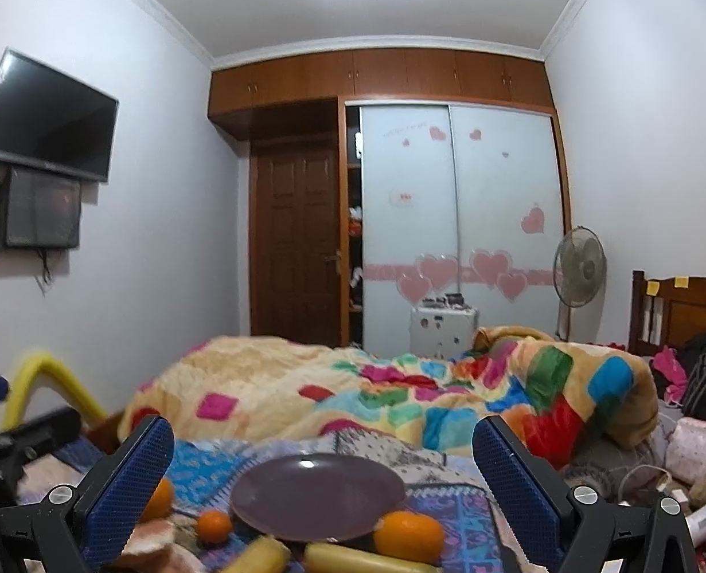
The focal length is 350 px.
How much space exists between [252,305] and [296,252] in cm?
59.7

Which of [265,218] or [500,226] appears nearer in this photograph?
[500,226]

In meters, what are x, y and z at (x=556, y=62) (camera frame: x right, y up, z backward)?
(1.445, 1.593, -1.808)

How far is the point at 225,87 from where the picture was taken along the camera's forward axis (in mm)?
2290

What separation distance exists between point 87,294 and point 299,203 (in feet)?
6.287

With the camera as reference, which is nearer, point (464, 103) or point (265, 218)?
point (464, 103)

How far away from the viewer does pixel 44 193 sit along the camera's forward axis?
92.0cm

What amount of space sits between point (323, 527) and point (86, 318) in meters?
1.492

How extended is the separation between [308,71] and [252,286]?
182.1 cm

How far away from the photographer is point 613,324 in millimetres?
1529

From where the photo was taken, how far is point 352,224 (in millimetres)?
2308

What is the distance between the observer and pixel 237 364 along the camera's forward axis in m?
0.888

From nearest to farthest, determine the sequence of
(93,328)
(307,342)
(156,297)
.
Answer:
(93,328) < (156,297) < (307,342)

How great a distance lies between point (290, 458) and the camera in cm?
42.4

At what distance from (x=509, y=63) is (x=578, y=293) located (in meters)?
1.715

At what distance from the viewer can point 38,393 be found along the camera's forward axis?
90.6 centimetres

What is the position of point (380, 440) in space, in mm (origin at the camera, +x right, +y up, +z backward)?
(51, -265, -572)

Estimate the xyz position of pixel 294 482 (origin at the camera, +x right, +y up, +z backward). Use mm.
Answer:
(-68, -235, -377)

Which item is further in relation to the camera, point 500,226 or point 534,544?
point 500,226

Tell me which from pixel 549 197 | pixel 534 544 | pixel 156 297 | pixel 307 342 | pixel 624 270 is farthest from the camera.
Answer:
pixel 307 342

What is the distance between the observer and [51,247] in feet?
3.206

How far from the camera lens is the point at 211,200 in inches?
97.80

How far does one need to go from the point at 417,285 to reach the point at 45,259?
200.9 cm
